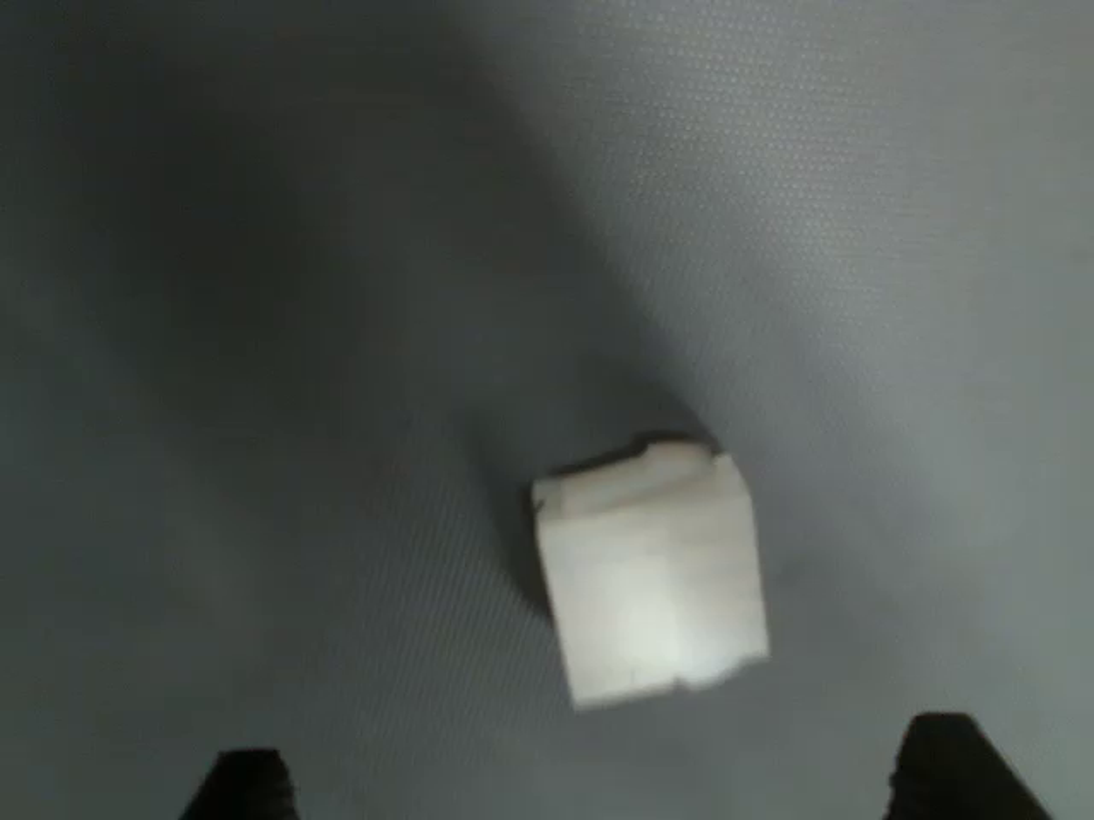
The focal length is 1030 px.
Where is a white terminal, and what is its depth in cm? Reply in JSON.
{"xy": [646, 537], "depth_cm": 13.9}
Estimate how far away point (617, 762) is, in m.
0.17
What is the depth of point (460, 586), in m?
0.15
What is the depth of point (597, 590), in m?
0.14
